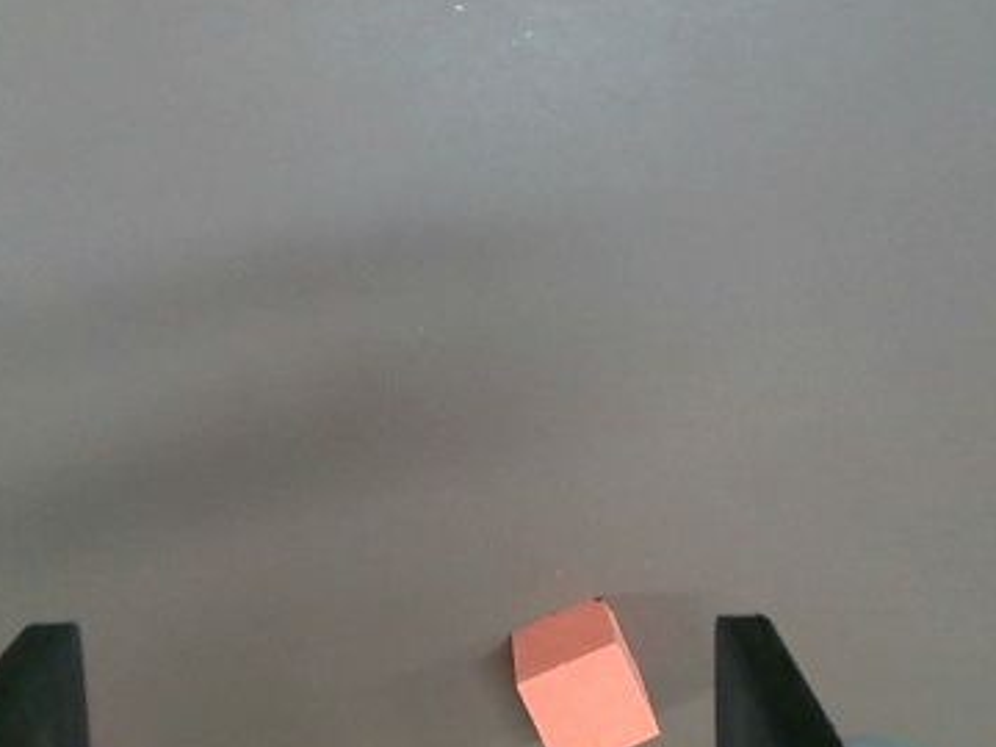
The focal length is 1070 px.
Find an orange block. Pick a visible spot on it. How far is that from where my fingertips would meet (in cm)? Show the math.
Where the fingertips would meet: at (403, 632), depth ≈ 16.4 cm
Orange block: at (582, 687), depth ≈ 57.3 cm
Forward = object depth − fingertip depth = 57.3 − 16.4 = 40.9 cm
Right of the fingertips ≈ 6.9 cm
Down from the fingertips ≈ 17.9 cm
Distance = √(forward² + right² + down²) = √(40.9² + 6.9² + 17.9²) = 45.2 cm
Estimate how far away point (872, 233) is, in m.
0.604
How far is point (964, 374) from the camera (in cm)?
61.5
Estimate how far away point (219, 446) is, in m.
0.607
